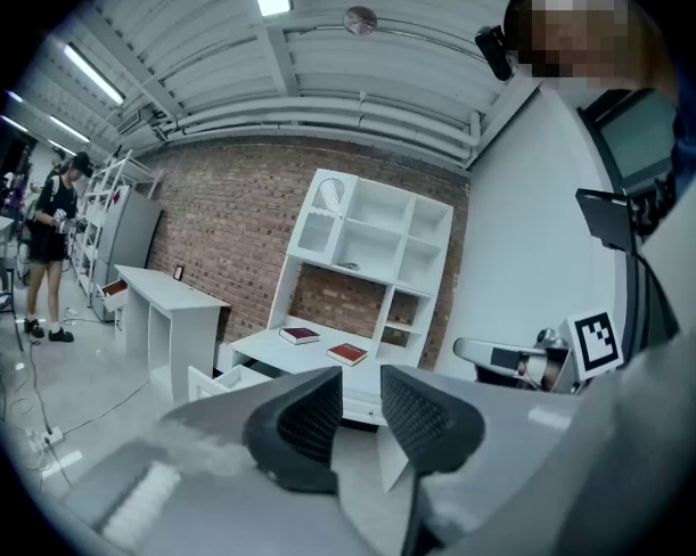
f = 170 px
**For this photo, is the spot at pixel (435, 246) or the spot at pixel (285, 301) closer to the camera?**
spot at pixel (435, 246)

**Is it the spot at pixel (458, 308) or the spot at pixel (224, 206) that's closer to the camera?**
spot at pixel (458, 308)

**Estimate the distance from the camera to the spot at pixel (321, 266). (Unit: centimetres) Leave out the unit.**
116.8

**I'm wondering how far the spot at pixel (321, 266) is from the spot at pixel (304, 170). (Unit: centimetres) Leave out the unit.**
96.1

